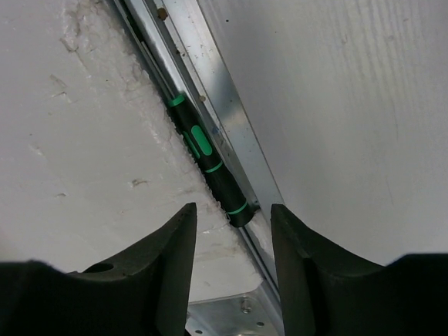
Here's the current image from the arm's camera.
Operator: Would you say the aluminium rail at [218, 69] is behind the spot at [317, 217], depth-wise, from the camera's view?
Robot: No
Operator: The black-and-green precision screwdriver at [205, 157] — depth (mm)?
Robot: It's 185 mm away.
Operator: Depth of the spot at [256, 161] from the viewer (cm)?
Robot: It's 18.1 cm away.
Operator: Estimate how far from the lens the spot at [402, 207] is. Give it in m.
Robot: Roughly 0.182 m.
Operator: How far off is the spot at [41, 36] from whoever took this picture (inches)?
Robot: The depth is 5.9 in.
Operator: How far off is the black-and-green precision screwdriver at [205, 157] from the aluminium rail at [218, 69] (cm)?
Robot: About 5.4 cm.
